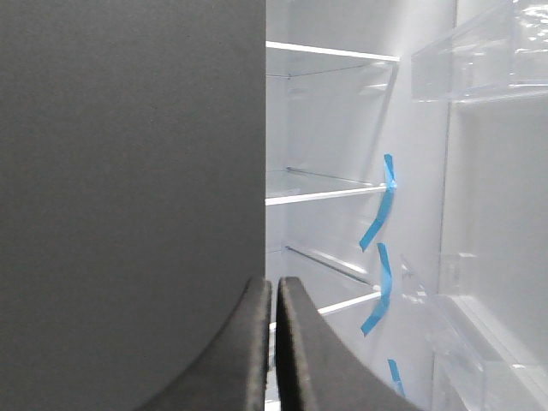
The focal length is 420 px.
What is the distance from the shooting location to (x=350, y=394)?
65 mm

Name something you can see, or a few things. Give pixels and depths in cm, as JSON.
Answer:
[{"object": "dark grey panel", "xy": [129, 189], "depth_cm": 37.6}]

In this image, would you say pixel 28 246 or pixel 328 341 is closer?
pixel 328 341

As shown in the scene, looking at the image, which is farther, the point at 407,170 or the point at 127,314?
the point at 407,170

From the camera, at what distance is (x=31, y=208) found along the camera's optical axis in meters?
0.336

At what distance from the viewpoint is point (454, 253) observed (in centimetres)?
51.8

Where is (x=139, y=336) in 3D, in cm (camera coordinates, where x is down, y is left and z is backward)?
(14.3, 13.1, -41.1)

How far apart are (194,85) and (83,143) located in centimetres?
10.8

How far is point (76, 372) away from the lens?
381 millimetres

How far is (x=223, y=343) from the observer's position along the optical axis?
0.258 feet

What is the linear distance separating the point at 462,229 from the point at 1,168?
47.3cm

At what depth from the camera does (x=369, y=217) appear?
0.774 metres

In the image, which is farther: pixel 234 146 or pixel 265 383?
pixel 234 146

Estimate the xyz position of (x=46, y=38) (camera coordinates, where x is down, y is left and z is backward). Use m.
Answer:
(-0.113, 0.171, -0.320)

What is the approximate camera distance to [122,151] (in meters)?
0.365

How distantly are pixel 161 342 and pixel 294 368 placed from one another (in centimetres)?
38.7

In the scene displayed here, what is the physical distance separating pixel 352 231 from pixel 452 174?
29.3 cm

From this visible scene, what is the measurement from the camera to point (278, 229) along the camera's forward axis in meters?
0.978
